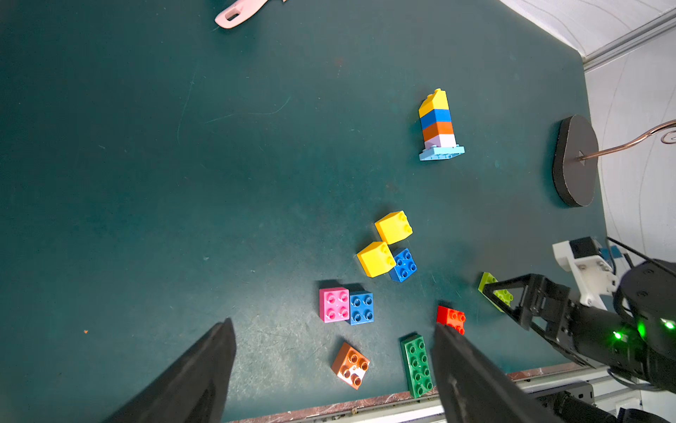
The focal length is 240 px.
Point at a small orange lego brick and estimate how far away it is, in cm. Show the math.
Position in the image: (350, 365)
Edges: (336, 356), (363, 375)
Size in the image = sqrt((363 - 336)**2 + (375 - 356)**2) = 33 px
Real size ~ 3.7 cm
Depth = focal length * real size / size in the image = 240 * 3.7 / 33 = 26.9 cm
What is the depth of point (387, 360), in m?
0.30
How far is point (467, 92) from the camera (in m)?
0.43
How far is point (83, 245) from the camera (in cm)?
21.1
